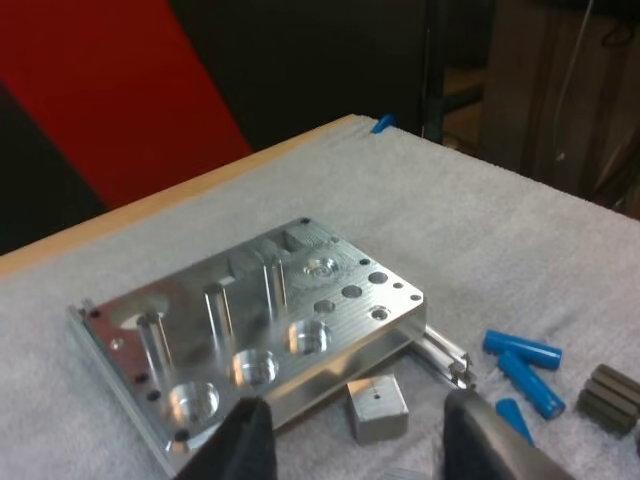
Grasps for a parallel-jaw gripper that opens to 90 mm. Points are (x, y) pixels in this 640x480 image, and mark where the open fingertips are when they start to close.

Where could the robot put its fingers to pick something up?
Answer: [[346, 455], [410, 386]]

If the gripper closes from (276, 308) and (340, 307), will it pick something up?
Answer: No

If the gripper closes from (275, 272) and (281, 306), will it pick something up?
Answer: Yes

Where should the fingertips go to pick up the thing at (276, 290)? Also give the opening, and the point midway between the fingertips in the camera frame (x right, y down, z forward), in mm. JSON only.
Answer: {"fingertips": [[244, 291], [305, 289]], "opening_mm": 52, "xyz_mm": [-49, 34, 519]}

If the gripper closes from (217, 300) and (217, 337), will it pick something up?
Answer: Yes

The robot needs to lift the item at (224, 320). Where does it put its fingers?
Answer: [[190, 322], [246, 313]]

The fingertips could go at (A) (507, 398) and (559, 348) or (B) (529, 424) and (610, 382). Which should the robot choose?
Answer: A

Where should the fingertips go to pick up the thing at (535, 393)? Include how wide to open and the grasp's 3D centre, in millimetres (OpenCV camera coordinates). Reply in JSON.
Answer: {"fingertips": [[499, 383], [569, 356]], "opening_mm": 73, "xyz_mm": [174, 102, 524]}

